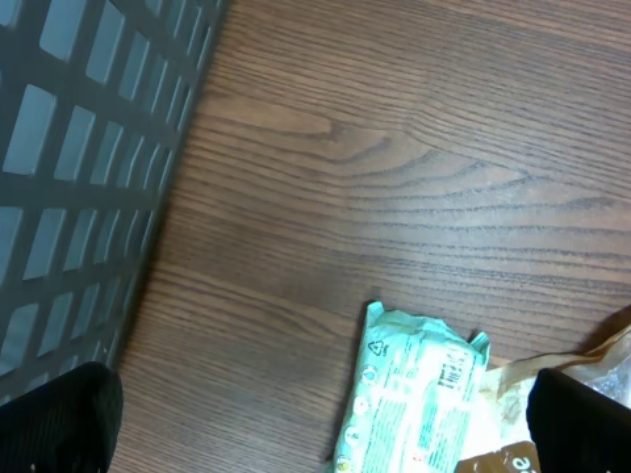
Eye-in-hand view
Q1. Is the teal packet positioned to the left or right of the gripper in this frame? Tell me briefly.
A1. Right.

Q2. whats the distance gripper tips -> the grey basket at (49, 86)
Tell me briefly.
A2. Estimated at 12.0 cm.

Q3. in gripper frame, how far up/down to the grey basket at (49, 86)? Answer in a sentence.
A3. Move 5.7 cm up.

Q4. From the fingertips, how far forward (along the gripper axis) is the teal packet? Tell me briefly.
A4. Approx. 12.6 cm.

